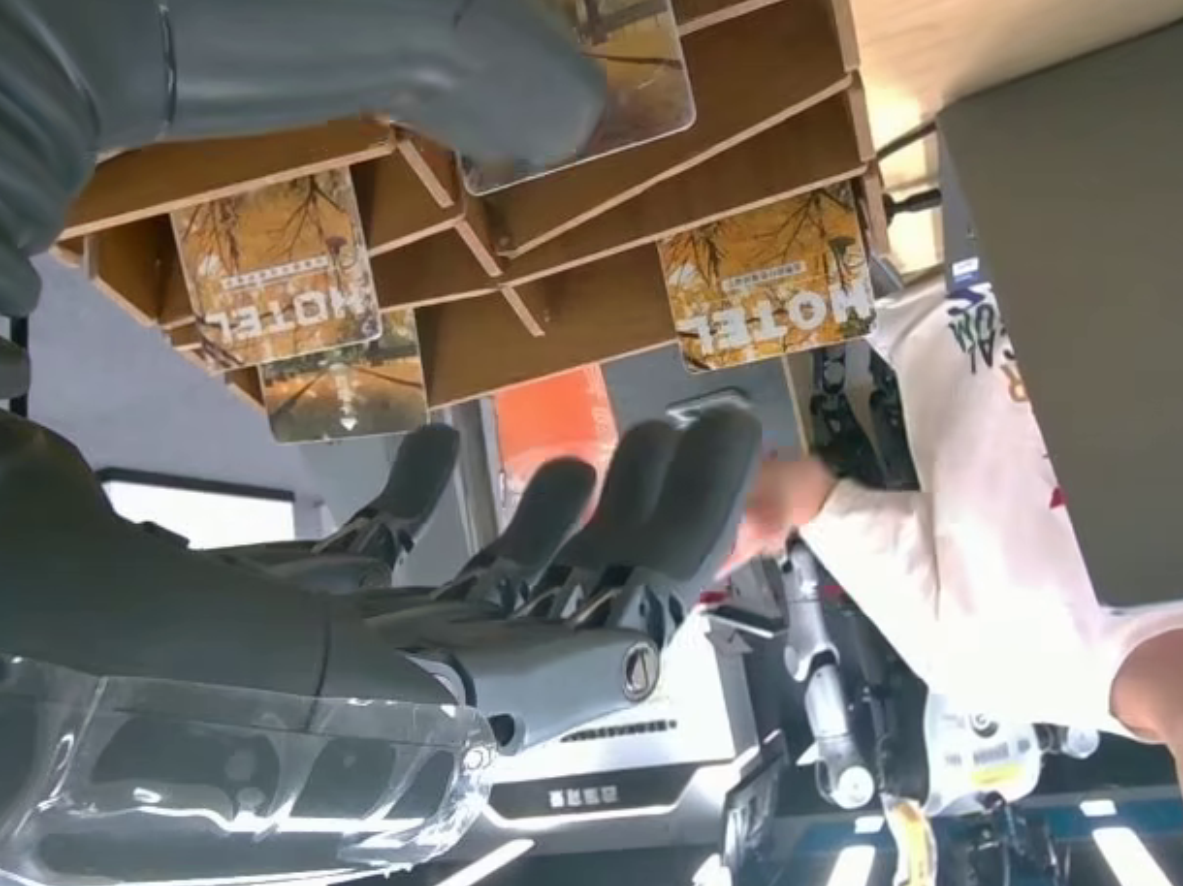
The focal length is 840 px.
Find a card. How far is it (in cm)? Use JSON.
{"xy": [765, 270], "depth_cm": 22.9}
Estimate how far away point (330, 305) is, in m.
0.221
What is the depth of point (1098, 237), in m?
0.331
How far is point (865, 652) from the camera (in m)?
2.010
